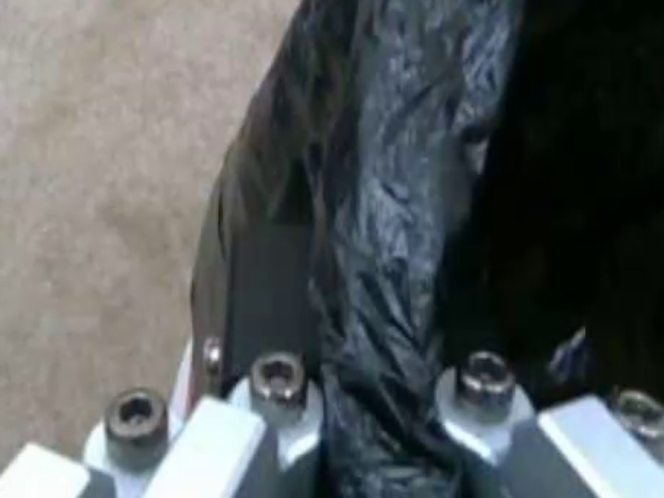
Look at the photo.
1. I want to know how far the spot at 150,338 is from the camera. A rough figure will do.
47cm
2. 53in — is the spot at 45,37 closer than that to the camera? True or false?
true
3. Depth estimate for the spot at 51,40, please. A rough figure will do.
57cm
